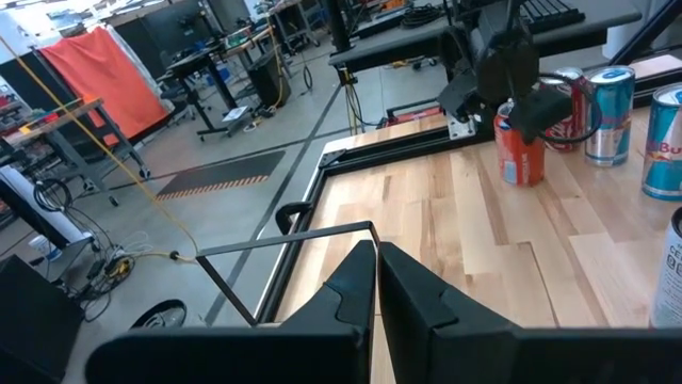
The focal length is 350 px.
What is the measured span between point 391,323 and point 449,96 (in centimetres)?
43.0

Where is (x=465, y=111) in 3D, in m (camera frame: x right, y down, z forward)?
(0.160, -0.110, 0.454)

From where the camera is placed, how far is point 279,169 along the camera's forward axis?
308.7 centimetres

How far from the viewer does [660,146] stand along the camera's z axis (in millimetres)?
396

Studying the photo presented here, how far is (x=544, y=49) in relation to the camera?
866mm

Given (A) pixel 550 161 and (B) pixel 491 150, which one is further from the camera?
(B) pixel 491 150

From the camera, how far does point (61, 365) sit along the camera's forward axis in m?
1.90

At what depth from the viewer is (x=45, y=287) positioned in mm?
2101

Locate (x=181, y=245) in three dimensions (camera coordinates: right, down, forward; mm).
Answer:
(-1225, 381, 2594)

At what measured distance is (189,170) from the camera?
154.20 inches

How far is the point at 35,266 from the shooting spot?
2.92m

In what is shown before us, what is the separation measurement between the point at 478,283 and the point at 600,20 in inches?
30.35

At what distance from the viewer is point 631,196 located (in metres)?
0.45

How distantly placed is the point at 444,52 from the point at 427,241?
68.6 centimetres

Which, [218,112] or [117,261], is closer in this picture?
[117,261]

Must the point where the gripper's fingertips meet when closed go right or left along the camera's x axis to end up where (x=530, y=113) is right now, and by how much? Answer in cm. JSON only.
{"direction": "right", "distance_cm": 20.5}

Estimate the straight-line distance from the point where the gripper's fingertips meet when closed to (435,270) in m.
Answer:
0.39

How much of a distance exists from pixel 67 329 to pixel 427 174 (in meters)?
2.49

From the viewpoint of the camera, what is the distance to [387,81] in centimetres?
363.6

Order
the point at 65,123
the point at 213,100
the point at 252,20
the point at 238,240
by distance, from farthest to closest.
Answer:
the point at 213,100 → the point at 252,20 → the point at 65,123 → the point at 238,240

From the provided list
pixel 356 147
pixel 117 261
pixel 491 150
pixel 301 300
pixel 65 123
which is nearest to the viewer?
pixel 301 300

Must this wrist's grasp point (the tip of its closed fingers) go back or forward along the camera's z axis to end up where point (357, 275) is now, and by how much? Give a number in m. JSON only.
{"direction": "back", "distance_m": 0.031}

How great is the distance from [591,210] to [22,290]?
8.704ft

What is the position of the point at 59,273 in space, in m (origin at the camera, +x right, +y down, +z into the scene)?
(-2.260, 0.620, 2.708)

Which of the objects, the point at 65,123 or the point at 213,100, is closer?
the point at 65,123

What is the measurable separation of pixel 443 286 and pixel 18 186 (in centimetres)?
370.9

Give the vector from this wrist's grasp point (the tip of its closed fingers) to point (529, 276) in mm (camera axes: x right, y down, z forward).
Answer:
(212, 79, 302)
